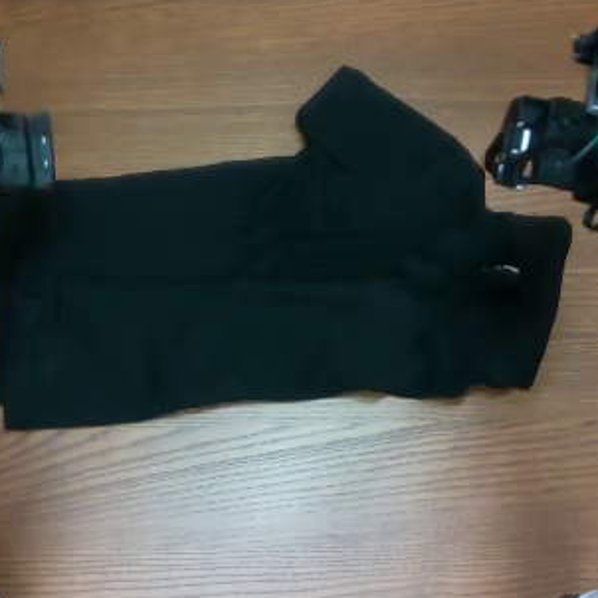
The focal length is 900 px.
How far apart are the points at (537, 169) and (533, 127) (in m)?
0.038
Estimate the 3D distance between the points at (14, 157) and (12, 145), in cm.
1.1
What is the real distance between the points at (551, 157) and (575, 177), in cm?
2.4
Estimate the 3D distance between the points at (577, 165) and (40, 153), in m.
0.461
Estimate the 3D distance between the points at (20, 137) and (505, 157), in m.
0.416
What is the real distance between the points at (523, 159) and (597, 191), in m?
0.058
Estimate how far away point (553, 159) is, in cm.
66.7
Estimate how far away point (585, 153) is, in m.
0.654
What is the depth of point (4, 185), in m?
0.813
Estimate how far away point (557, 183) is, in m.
0.668
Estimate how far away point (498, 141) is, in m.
0.728
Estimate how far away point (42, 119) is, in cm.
83.3
